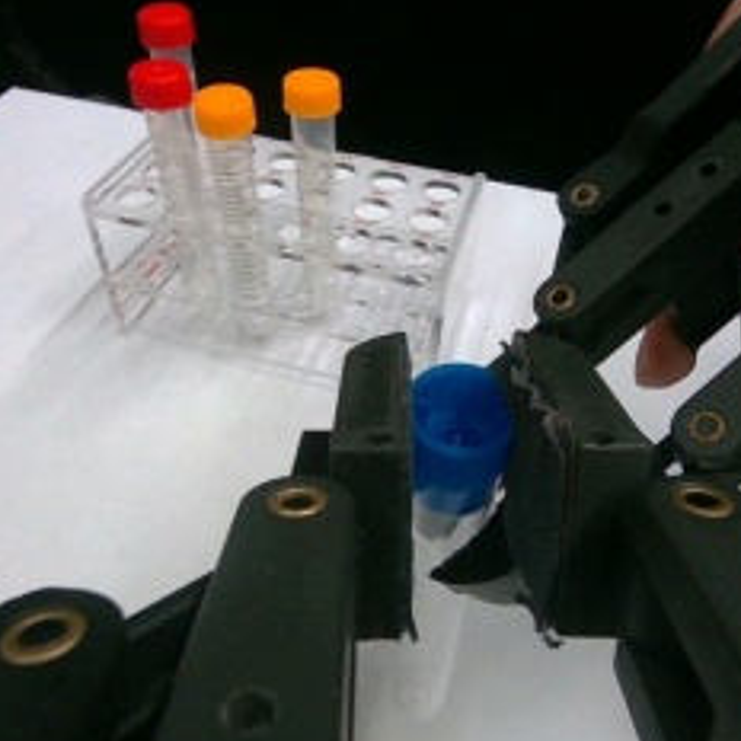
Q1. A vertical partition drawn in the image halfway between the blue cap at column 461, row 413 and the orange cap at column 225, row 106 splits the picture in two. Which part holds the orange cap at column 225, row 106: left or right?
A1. Left

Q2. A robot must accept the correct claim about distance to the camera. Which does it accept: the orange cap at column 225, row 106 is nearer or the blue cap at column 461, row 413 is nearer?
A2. The blue cap is nearer

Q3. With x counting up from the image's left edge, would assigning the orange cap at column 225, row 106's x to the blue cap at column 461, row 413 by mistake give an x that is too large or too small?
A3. Too small

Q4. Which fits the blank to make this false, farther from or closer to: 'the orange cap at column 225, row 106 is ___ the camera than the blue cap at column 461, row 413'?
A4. Closer to

